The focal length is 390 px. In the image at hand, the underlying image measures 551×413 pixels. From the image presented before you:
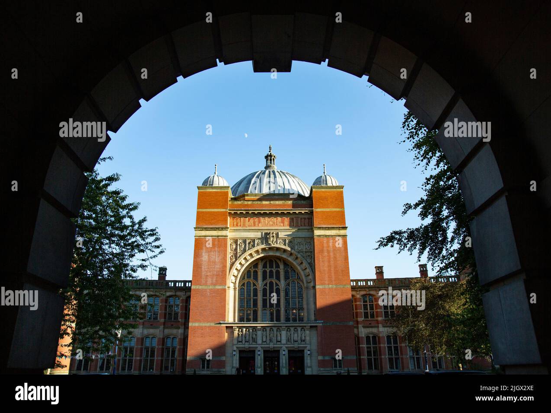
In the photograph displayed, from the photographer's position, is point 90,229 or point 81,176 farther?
point 90,229

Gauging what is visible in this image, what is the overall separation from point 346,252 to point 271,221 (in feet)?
24.1

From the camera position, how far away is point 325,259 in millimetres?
34293

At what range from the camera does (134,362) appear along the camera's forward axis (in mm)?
39709

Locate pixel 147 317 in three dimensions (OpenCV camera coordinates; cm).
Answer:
(-1369, 1183, 4140)

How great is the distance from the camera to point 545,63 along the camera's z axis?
3123 millimetres

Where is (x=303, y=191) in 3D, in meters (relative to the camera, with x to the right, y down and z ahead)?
(3.40, -1.82, 47.70)

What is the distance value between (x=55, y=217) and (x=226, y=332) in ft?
101

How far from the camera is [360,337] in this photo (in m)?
41.4

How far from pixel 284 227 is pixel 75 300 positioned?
21.4 meters

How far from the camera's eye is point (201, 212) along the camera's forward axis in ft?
117

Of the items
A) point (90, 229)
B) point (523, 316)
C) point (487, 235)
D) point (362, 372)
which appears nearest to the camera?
point (523, 316)

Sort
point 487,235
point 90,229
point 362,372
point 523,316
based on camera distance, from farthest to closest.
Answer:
1. point 362,372
2. point 90,229
3. point 487,235
4. point 523,316

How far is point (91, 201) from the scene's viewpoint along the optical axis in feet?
58.6

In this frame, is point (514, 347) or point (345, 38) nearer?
point (514, 347)

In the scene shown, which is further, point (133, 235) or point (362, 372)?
point (362, 372)

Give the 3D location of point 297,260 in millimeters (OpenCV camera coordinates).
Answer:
(2008, 4847, 34693)

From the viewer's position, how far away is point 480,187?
12.8 feet

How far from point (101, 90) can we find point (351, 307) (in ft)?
104

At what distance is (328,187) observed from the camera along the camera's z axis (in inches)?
1470

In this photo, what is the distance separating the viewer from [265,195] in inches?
1474

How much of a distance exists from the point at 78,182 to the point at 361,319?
4162cm

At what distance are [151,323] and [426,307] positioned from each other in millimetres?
27902
